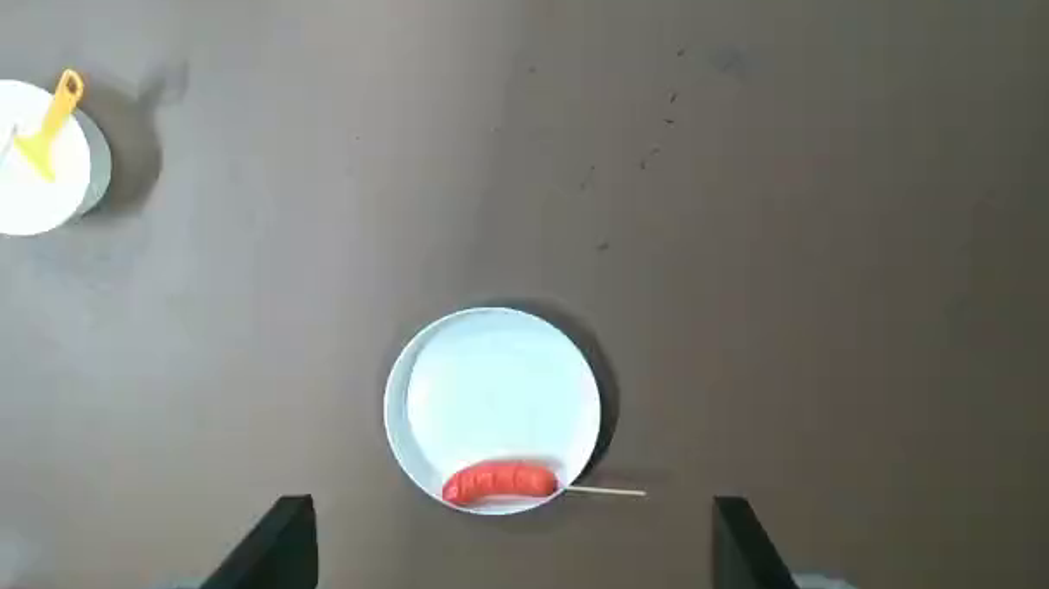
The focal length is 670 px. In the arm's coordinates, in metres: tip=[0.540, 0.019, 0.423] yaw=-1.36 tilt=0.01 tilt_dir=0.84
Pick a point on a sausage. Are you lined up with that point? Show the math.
Sausage: at (481, 481)
Where the gripper would land: (549, 279)
Error right in the picture ~ -0.059 m
Error up in the picture ~ -0.169 m
Picture right, in the arm's axes = (cos(yaw), sin(yaw)) = (cos(-1.36), sin(-1.36)) = (0.209, -0.978)
Picture up, in the arm's axes = (-sin(yaw), cos(yaw)) = (0.978, 0.209)
Move = error right * picture right + error up * picture up = -0.059 * (0.209, -0.978) + (-0.169) * (0.978, 0.209) = (-0.178, 0.022) m
Target = tip + move = (0.540, 0.019) + (-0.178, 0.022) = (0.362, 0.041) m
Length of the move = sqrt((-0.178)**2 + 0.022**2) = 0.179 m
Lined up (within 0.02 m)? 0.179 >= 0.02, so no
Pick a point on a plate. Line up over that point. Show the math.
Plate: at (489, 386)
Where the gripper would land: (549, 279)
Error right in the picture ~ -0.052 m
Error up in the picture ~ -0.093 m
Picture right, in the arm's axes = (cos(yaw), sin(yaw)) = (cos(-1.36), sin(-1.36)) = (0.209, -0.978)
Picture up, in the arm's axes = (-sin(yaw), cos(yaw)) = (0.978, 0.209)
Move = error right * picture right + error up * picture up = -0.052 * (0.209, -0.978) + (-0.093) * (0.978, 0.209) = (-0.102, 0.031) m
Target = tip + move = (0.540, 0.019) + (-0.102, 0.031) = (0.438, 0.050) m
Length of the move = sqrt((-0.102)**2 + 0.031**2) = 0.107 m
Already lined up (within 0.02 m)? 0.107 >= 0.02, so no
